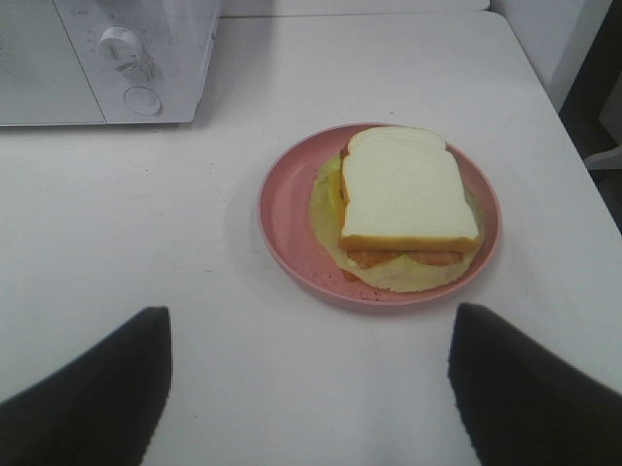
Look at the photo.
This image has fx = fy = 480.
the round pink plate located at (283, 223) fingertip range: 32.6 cm
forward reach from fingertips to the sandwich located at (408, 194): 28.3 cm
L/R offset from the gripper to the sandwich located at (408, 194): right: 8.8 cm
